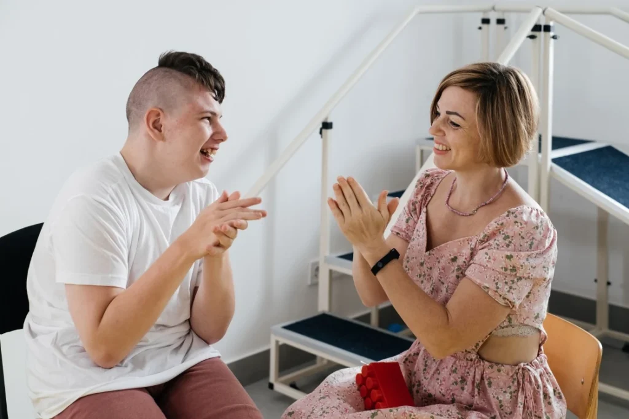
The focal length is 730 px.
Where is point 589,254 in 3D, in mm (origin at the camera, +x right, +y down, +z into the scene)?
(1394, 228, 3699)

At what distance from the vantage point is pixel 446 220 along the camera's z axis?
1.76 metres

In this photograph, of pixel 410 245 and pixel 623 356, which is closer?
pixel 410 245

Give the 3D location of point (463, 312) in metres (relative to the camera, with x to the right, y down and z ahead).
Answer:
(0.32, 0.22, 1.55)

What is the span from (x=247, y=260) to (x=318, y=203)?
476 mm

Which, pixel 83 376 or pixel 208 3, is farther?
pixel 208 3

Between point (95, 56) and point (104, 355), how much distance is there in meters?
1.31

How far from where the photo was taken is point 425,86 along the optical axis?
3848 mm

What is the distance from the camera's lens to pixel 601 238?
345 centimetres

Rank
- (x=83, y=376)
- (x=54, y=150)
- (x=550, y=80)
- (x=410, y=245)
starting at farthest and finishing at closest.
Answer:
(x=550, y=80) → (x=54, y=150) → (x=410, y=245) → (x=83, y=376)

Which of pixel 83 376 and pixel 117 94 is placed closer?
pixel 83 376

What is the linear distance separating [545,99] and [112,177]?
74.9 inches

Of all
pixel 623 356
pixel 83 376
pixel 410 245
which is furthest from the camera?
pixel 623 356

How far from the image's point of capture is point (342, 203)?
62.1 inches

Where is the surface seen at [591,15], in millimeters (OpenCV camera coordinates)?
(1358, -951, 3586)

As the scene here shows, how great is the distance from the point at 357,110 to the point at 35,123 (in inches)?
62.9

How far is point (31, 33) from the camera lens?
7.53ft

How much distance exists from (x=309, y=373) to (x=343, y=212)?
1785mm

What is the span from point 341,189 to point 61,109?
4.08 feet

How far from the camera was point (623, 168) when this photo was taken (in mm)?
3168

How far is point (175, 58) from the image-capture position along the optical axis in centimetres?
171

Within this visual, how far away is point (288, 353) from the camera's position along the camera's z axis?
3357 mm

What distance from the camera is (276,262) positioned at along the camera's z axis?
3.23 metres
